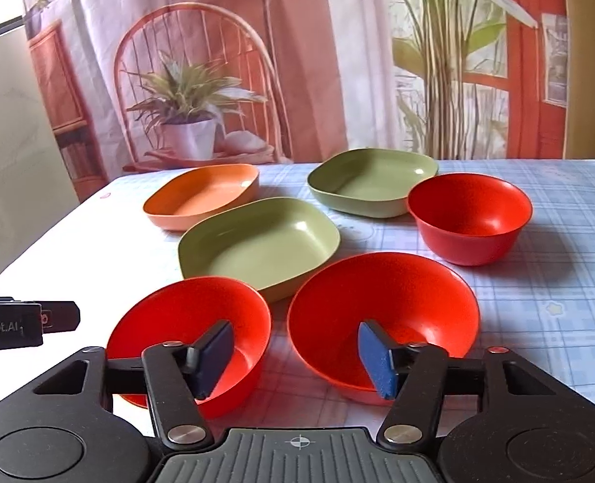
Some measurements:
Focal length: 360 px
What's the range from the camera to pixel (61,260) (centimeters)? Depth: 45.1 centimeters.
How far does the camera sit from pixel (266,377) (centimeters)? I'd estimate 25.1 centimeters.
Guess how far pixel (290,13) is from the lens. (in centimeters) Close to 54.2 centimeters.
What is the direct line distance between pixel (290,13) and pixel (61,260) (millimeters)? About 539 millimeters, straight-line.
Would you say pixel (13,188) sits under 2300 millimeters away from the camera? Yes.
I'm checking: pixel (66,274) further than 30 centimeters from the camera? Yes.
